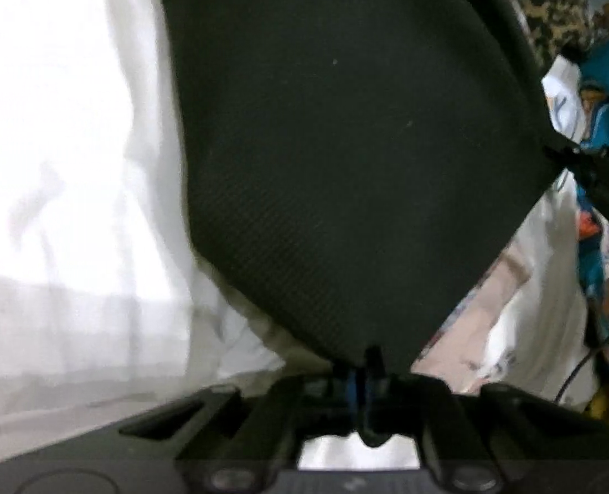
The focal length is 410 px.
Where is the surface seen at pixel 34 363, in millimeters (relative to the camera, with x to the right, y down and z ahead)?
(-74, 30, 90)

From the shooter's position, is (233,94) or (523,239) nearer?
(233,94)

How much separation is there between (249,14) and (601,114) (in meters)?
0.50

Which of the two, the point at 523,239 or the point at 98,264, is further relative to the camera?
the point at 523,239

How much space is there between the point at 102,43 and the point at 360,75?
0.352ft

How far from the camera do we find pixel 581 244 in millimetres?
338

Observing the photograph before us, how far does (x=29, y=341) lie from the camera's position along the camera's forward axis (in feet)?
0.29

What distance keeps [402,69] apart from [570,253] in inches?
10.17

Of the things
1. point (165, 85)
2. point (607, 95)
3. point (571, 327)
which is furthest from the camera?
point (607, 95)

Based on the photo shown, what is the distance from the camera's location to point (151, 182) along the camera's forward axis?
0.378ft

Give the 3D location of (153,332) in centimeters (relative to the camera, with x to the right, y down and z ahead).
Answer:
(-4.5, 2.5, 11.5)

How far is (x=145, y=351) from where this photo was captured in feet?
0.37

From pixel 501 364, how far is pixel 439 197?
0.13 metres

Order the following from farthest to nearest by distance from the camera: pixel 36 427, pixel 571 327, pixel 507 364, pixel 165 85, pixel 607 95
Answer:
1. pixel 607 95
2. pixel 571 327
3. pixel 507 364
4. pixel 165 85
5. pixel 36 427

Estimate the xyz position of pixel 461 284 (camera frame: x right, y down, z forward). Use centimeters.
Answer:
(8.2, 2.0, 20.4)

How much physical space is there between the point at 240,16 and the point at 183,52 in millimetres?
24

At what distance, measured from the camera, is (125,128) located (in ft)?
0.36

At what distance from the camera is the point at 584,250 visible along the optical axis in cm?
33.8

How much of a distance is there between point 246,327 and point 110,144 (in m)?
0.07

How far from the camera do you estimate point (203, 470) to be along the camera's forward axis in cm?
6.3

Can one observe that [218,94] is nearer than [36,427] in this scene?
No

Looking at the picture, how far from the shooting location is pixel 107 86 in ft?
0.35

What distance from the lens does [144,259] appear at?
11.3 cm
